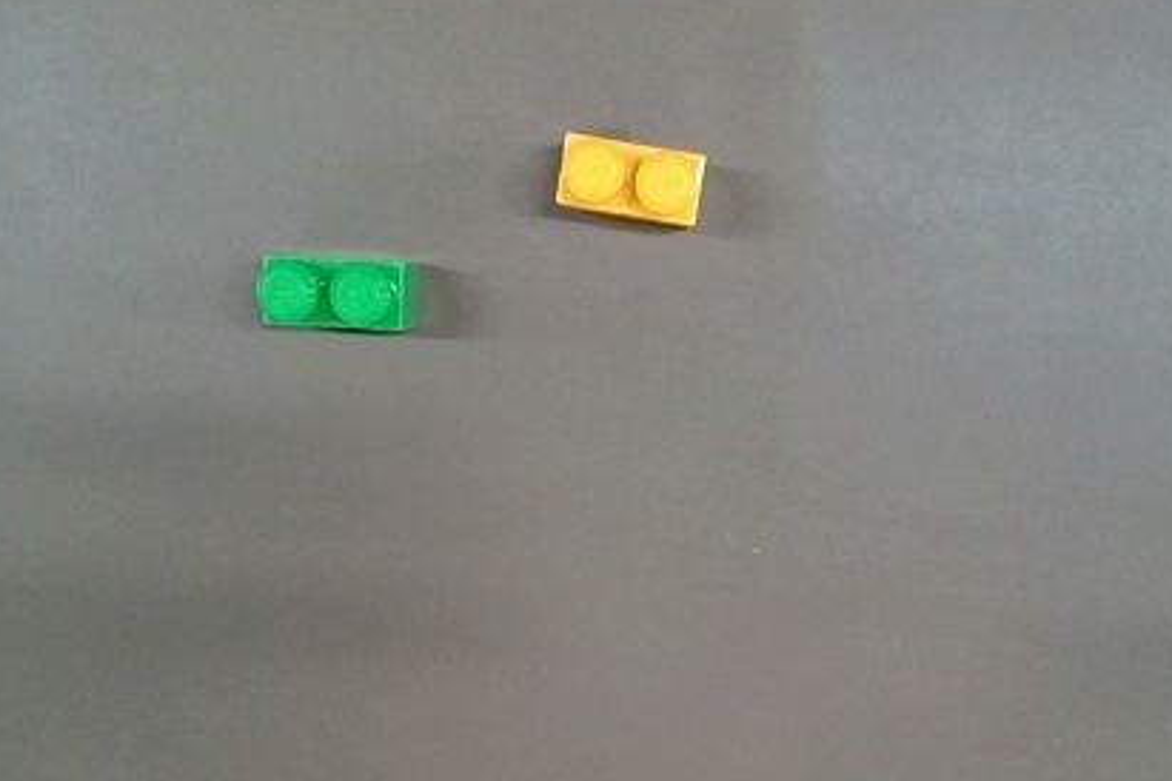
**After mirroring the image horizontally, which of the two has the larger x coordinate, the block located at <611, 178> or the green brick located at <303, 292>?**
The green brick

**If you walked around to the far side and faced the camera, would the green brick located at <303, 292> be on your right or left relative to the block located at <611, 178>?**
Right

